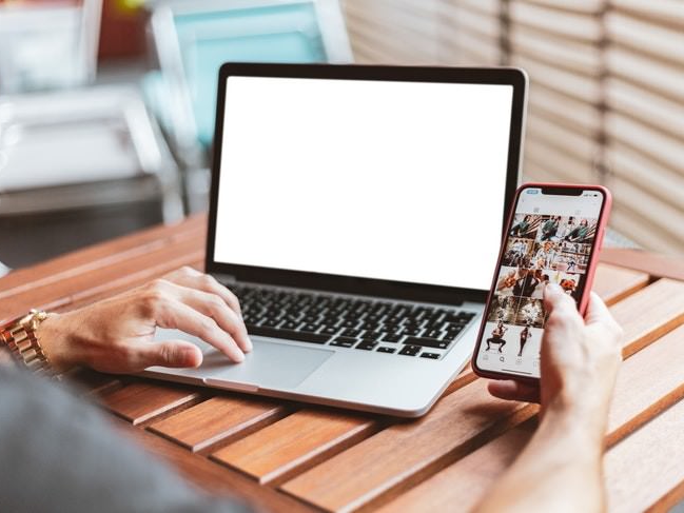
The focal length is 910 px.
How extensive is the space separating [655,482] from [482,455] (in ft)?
0.50

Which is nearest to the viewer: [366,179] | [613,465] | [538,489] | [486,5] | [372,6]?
[538,489]

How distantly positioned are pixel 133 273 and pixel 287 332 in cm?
43

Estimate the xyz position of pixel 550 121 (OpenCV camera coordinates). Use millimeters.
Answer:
(649, -420, 2833)

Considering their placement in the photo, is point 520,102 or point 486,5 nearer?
point 520,102

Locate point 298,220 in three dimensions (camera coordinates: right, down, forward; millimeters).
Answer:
(-61, -51, 1295)

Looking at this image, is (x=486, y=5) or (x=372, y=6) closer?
(x=486, y=5)

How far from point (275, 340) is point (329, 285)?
18 cm

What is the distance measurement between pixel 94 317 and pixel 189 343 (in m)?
0.13

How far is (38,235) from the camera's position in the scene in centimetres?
399

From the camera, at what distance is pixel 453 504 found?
0.77 meters

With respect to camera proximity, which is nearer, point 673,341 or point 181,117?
point 673,341

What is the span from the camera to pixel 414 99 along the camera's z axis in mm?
1222

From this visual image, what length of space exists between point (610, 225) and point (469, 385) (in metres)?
1.74

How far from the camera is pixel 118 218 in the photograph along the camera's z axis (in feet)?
13.4

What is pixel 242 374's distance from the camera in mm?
1016

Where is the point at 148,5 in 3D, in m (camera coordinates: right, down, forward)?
(-0.81, -1.05, 3.80)

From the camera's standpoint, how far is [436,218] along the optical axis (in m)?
1.21

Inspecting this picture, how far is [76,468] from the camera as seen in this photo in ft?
1.58

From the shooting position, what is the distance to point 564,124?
2.74 metres

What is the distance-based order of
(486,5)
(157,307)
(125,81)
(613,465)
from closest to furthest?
(613,465)
(157,307)
(486,5)
(125,81)

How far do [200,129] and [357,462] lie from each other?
2.53 meters

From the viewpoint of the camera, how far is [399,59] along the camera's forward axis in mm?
4046
